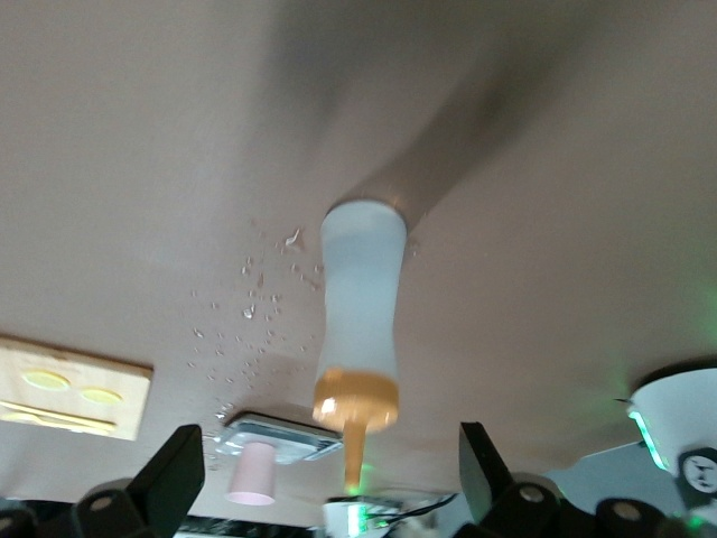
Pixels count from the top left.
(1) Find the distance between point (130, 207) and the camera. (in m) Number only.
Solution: 0.355
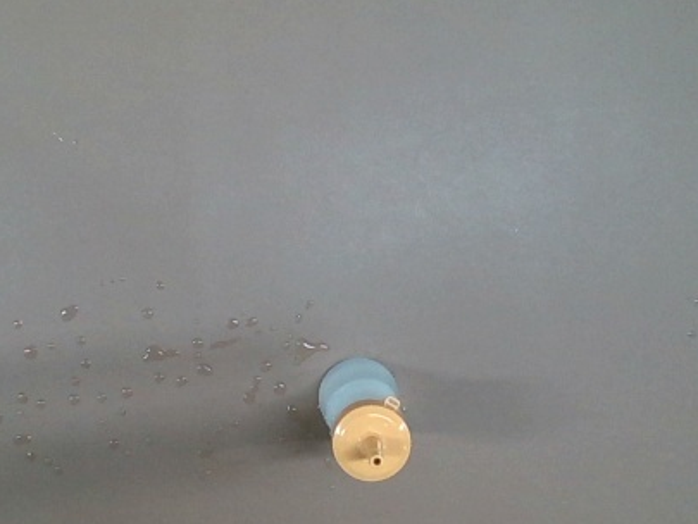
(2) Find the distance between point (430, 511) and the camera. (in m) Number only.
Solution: 0.603
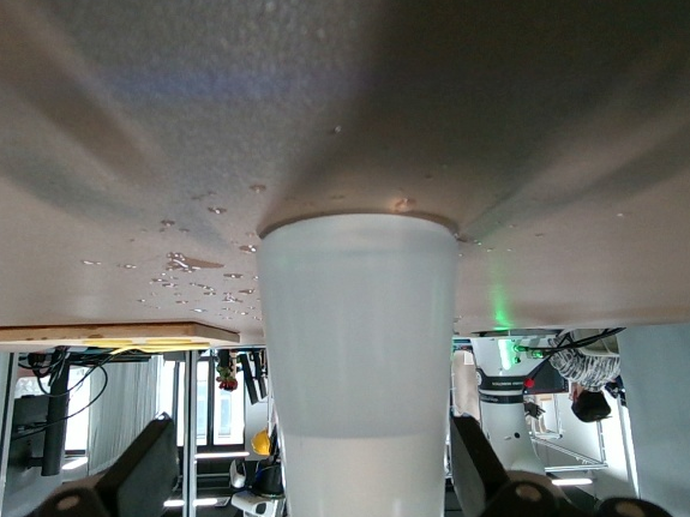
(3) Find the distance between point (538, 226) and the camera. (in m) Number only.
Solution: 0.162
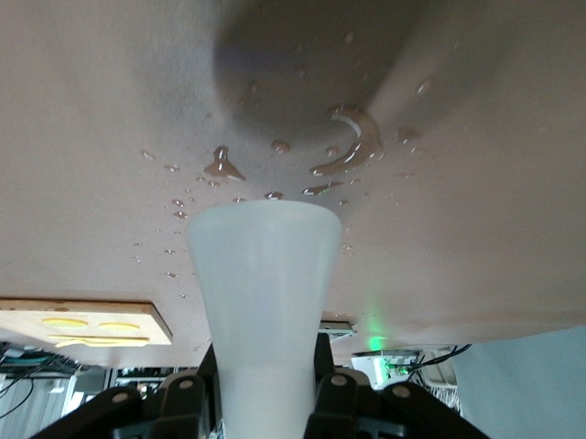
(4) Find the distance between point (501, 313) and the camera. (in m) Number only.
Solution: 0.614
